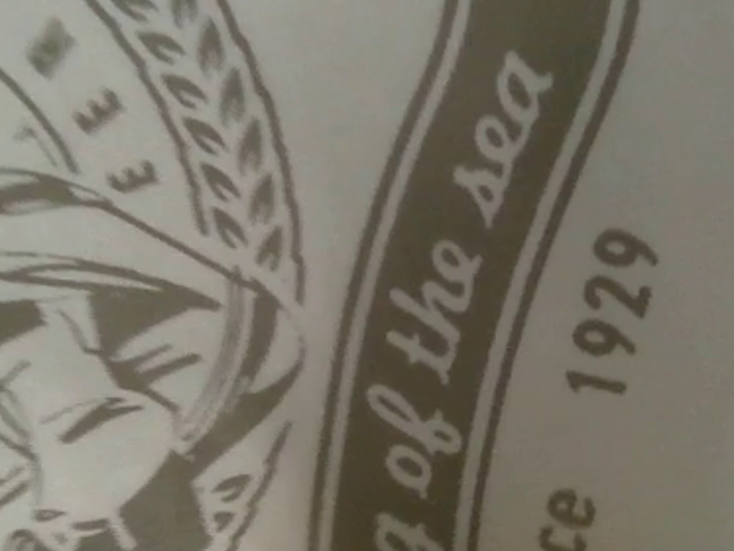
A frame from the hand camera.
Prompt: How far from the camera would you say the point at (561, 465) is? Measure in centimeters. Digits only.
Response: 8.7

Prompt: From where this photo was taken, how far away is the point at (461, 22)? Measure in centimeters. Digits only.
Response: 8.6

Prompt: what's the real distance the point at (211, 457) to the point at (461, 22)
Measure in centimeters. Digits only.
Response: 5.9

